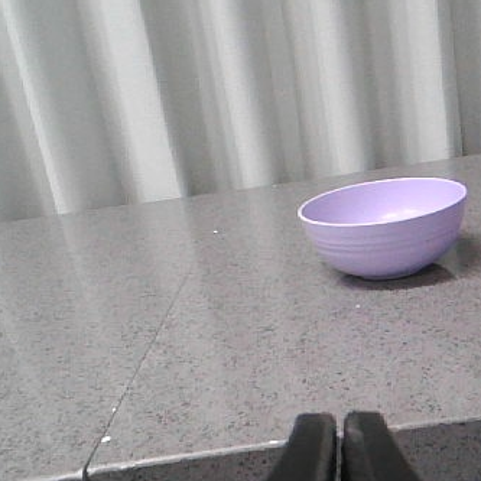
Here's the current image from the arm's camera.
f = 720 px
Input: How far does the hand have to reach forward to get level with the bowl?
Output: About 39.6 cm.
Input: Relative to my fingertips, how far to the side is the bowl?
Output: About 3.0 cm right.
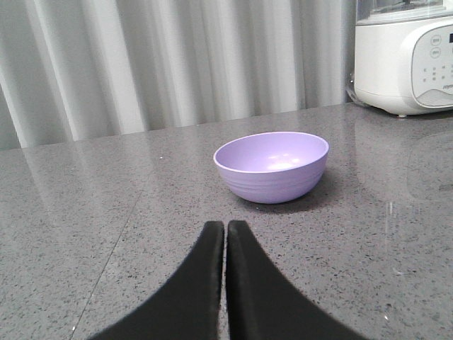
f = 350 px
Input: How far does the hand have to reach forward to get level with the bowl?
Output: About 21.4 cm.
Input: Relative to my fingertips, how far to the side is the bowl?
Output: About 4.6 cm right.
